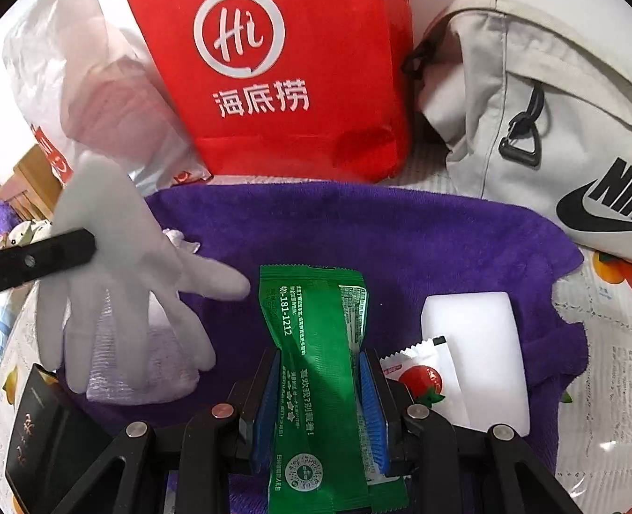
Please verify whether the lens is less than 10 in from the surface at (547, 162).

Yes.

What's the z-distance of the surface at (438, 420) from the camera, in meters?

~0.068 m.

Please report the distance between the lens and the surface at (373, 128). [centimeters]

~20.9 cm.

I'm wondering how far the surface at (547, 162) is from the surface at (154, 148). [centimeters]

~38.0 cm.

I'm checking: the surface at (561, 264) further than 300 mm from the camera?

No.

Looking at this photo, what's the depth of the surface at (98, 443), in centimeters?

~12.5 cm.

